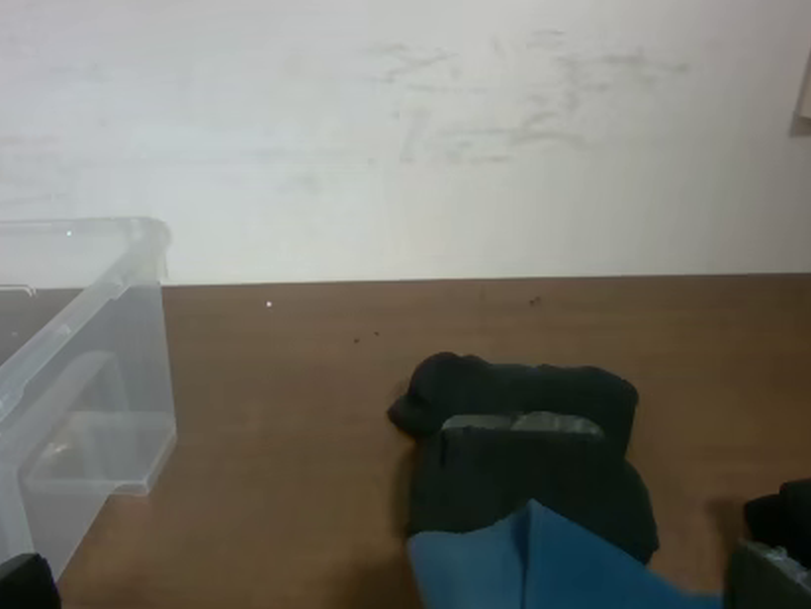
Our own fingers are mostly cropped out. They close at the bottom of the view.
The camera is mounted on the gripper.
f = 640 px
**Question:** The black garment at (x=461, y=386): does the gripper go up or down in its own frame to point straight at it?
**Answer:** Move the gripper down.

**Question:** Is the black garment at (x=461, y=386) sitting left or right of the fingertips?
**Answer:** Hmm, right.

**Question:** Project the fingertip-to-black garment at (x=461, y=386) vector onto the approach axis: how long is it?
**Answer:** Roughly 28.7 cm.

